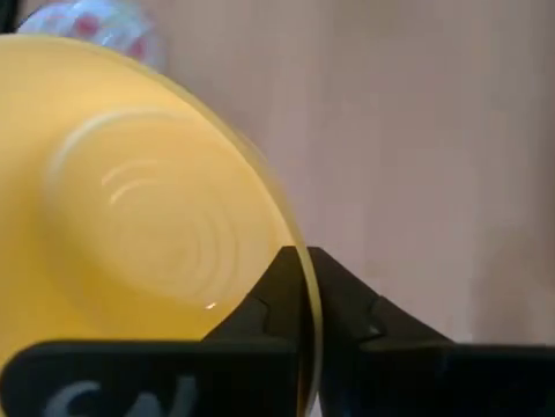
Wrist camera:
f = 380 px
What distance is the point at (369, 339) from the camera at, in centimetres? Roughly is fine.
About 6 cm.
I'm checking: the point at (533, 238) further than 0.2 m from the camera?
Yep.
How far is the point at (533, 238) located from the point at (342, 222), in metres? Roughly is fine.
About 0.16 m.
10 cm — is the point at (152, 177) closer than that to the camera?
Nope.
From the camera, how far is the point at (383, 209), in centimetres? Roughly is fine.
About 33 cm.
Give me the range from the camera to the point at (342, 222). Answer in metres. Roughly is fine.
About 0.33 m.
